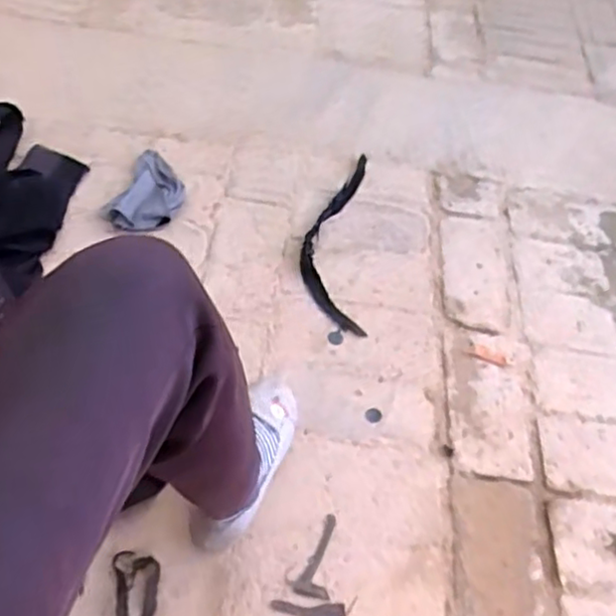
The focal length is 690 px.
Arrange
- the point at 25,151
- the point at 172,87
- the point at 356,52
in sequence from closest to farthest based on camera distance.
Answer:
1. the point at 25,151
2. the point at 172,87
3. the point at 356,52

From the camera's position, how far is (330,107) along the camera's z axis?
1333mm

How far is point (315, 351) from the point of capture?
3.146 feet

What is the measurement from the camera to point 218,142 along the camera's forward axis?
1.237 meters

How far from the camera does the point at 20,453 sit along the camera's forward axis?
1.137 feet

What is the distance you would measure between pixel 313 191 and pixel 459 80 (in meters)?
0.523

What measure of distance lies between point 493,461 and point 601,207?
1.945 feet

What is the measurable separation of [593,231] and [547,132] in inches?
10.55

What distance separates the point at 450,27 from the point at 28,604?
1.553m

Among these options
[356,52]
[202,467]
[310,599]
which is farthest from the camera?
[356,52]

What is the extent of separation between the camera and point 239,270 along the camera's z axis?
41.38 inches

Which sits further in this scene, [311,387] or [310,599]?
[311,387]

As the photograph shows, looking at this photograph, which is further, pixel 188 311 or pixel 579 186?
pixel 579 186

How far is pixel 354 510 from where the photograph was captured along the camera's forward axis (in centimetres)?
81.6

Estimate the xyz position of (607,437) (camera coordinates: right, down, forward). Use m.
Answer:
(0.404, 0.175, 0.925)

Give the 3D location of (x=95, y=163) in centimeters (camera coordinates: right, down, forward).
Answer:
(-35.8, -24.4, 116.4)

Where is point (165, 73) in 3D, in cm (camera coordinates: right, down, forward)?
(-27.6, -45.5, 134.0)

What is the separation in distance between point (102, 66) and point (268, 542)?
99.1 centimetres

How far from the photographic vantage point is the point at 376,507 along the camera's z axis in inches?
32.41

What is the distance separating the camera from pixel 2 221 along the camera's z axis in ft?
3.319

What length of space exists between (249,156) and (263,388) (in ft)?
1.684

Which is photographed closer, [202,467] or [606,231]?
[202,467]

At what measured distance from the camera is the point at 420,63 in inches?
58.93
